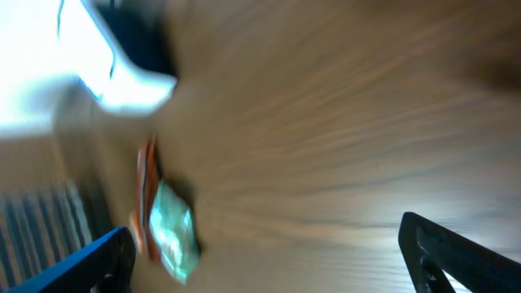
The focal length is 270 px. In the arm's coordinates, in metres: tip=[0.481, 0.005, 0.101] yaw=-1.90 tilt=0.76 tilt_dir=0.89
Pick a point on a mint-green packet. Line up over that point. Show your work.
Mint-green packet: pixel (172, 230)
Spot straight below the gripper: (369, 175)
Offset right in the image ~ -0.217 m
Offset up in the image ~ -0.112 m
Image right, in the arm's axes = (cos(yaw), sin(yaw)) = (cos(-1.90), sin(-1.90)) = (-0.323, -0.946)
Image up, in the arm's axes = (-sin(yaw), cos(yaw)) = (0.946, -0.323)
Move = offset right * image right + offset up * image up = -0.217 * (-0.323, -0.946) + (-0.112) * (0.946, -0.323) = (-0.036, 0.241) m
New position = tip + move = (0.481, 0.005) + (-0.036, 0.241) = (0.445, 0.246) m
Distance to move = sqrt((-0.036)**2 + 0.241**2) = 0.244 m
Lined up already (within 0.02 m)? 0.244 >= 0.02, so no
